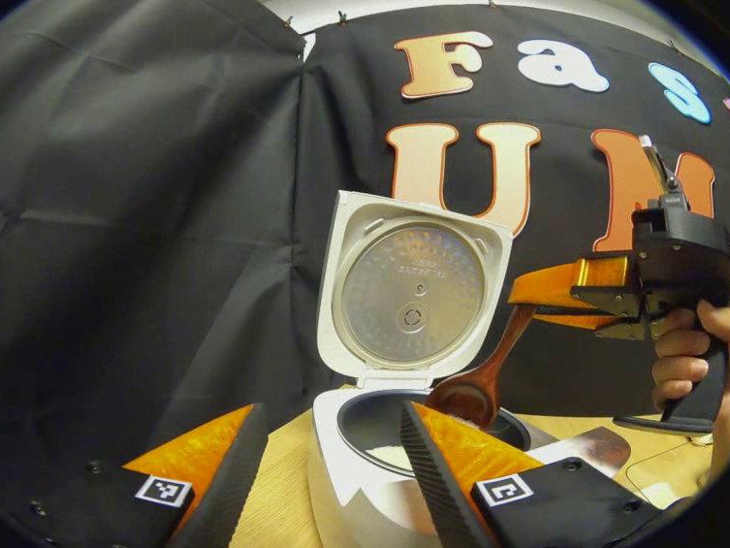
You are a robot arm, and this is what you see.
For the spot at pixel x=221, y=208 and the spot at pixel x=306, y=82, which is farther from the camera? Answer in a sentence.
Of the spot at pixel x=221, y=208 and the spot at pixel x=306, y=82, the one farther from the camera is the spot at pixel x=306, y=82.
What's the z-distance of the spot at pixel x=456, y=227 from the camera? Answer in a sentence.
As far as I can tell, the spot at pixel x=456, y=227 is 35.7 cm from the camera.
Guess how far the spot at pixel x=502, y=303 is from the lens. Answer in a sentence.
The image puts the spot at pixel x=502, y=303 at a depth of 55.7 cm.
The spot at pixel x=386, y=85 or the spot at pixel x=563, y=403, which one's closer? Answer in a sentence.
In this photo, of the spot at pixel x=563, y=403 and the spot at pixel x=386, y=85, the one closer to the camera is the spot at pixel x=563, y=403.
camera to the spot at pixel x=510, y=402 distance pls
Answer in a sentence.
Looking through the camera, the spot at pixel x=510, y=402 is about 56.2 cm away.
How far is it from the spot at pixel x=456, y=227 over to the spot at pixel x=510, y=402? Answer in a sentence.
Going straight from the spot at pixel x=456, y=227 to the spot at pixel x=510, y=402 covers 47.3 cm.
